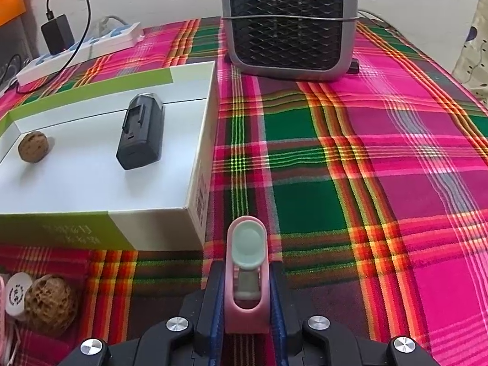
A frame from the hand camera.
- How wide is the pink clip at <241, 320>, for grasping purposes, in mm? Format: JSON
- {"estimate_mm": 17}
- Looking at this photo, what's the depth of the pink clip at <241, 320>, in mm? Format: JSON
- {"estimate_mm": 102}
